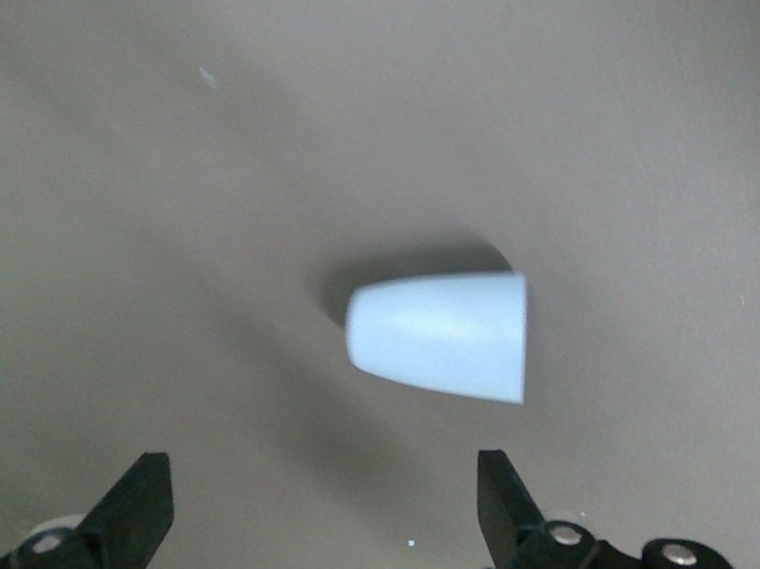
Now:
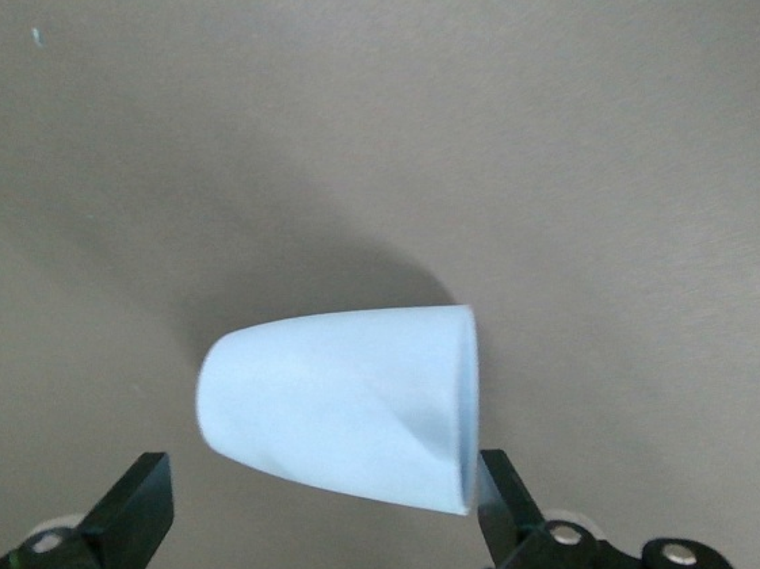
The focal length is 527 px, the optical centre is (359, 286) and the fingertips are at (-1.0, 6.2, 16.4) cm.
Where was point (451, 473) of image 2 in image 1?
[518, 381]
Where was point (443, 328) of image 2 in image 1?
[509, 289]
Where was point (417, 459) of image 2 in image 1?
[500, 375]
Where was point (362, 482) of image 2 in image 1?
[462, 388]
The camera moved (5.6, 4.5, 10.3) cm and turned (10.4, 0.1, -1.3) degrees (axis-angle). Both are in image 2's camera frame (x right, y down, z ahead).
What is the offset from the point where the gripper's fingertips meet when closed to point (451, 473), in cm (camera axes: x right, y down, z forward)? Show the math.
Match in image 1: (518, 381)
Lens distortion: small
Corrected for the turn = (518, 381) rotated by (-10.4, -0.1, 1.3) degrees = (522, 488)
Shift in x = 522 - 451 = 71 px
Pixels from centre = 522 - 359 = 163 px
Depth = (focal length × move right - pixels from centre × move ahead) / shift = (527 × 5.6 - 163 × 10.3) / 71 = (2951.2 - 1678.9) / 71 = 1272.3 / 71 = 17.9 cm
Right of the camera = (x - centre x) × depth / focal length = (451 - 359) × 17.9 / 527 = 3.1 cm
Down from the camera = (y - centre y) × depth / focal length = (473 - 286) × 17.9 / 527 = 6.4 cm
Offset = (right, down, depth) - fingertips = (3.1, 6.4, 17.9) - (-1.0, 6.2, 16.4) = (4.1, 0.2, 1.5) cm
Between the fingers? maybe
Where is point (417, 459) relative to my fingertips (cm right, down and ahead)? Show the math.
Match in image 1: (500, 375)
Lens distortion: small
Corrected for the turn = (500, 375) rotated by (-10.4, -0.1, 1.3) degrees = (503, 481)
Shift in x = 503 - 417 = 86 px
Pixels from centre = 503 - 359 = 144 px
Depth = (focal length × move right - pixels from centre × move ahead) / shift = (527 × 5.6 - 144 × 10.3) / 86 = (2951.2 - 1483.2) / 86 = 1468 / 86 = 17.1 cm
Right of the camera = (x - centre x) × depth / focal length = (417 - 359) × 17.1 / 527 = 1.9 cm
Down from the camera = (y - centre y) × depth / focal length = (459 - 286) × 17.1 / 527 = 5.6 cm
Offset = (right, down, depth) - fingertips = (1.9, 5.6, 17.1) - (-1.0, 6.2, 16.4) = (2.9, -0.6, 0.7) cm
Between the fingers? maybe
